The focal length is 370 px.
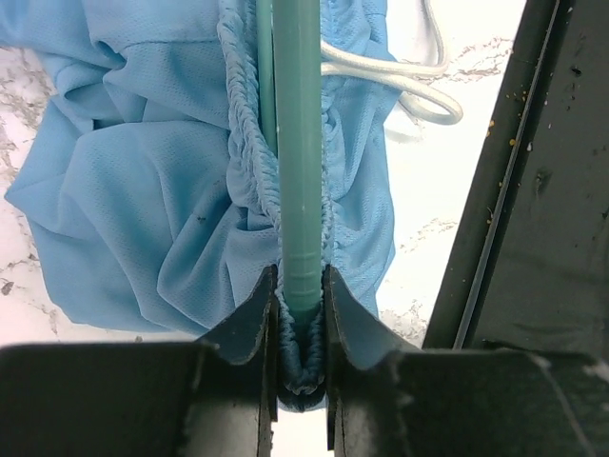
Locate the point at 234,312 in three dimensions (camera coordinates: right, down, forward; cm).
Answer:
(-2.0, 2.2, 9.8)

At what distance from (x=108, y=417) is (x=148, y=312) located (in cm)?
19.9

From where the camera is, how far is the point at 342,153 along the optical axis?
0.205m

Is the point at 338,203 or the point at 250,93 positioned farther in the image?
the point at 338,203

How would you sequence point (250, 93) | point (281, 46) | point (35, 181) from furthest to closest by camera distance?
1. point (35, 181)
2. point (250, 93)
3. point (281, 46)

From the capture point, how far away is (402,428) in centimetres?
3.3

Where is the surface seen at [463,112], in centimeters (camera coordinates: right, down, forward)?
(10.0, -7.6, 24.2)

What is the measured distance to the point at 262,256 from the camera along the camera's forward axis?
162 mm

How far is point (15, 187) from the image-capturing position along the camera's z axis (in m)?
0.228

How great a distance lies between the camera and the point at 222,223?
0.192m

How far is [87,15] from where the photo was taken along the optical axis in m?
0.187

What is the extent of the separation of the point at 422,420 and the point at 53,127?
27.6 cm

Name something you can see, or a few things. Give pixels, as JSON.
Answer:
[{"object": "teal hanger", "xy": [297, 143]}]

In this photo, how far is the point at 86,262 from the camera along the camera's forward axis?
0.220 metres

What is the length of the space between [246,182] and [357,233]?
66mm

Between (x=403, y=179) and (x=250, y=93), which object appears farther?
(x=403, y=179)

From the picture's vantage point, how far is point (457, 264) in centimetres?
25.1

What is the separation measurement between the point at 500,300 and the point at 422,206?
0.083 m
